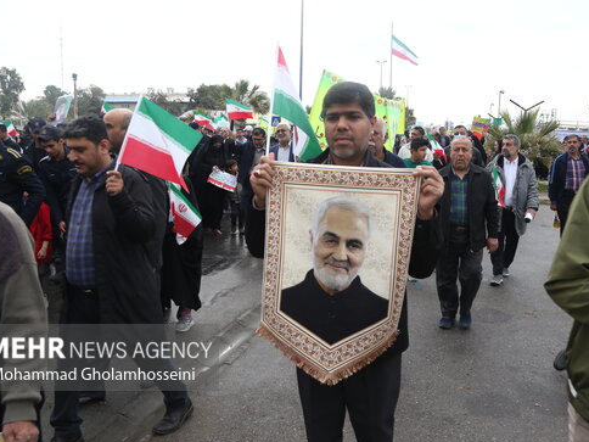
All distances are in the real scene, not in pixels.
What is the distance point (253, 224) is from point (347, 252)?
19.5 inches

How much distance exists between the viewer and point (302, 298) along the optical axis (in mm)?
2067

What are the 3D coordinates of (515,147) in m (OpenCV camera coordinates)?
(3.24, -1.07, 6.74)

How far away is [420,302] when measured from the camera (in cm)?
600

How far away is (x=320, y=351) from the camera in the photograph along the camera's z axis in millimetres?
2022

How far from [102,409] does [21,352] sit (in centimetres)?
199

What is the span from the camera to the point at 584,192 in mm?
1609

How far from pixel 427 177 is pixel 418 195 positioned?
9cm

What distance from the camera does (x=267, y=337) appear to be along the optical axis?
2151mm

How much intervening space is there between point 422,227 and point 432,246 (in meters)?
0.11

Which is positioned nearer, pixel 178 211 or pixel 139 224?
pixel 139 224

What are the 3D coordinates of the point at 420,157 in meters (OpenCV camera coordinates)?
(1.77, -0.89, 6.54)

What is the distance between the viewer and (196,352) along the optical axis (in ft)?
15.4

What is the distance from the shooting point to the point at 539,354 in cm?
452

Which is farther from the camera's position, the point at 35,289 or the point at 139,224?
the point at 139,224

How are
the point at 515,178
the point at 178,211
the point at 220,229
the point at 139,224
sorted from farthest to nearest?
the point at 220,229 > the point at 515,178 > the point at 178,211 > the point at 139,224

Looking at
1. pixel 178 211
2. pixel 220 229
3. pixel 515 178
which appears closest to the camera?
pixel 178 211

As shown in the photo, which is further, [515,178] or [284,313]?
[515,178]

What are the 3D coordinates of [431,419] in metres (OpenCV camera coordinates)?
(1.02, 1.48, 3.51)

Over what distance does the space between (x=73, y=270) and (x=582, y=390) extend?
2.88m

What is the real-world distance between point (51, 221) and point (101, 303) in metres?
3.58

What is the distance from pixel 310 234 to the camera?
6.74ft

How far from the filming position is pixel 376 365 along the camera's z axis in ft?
7.03
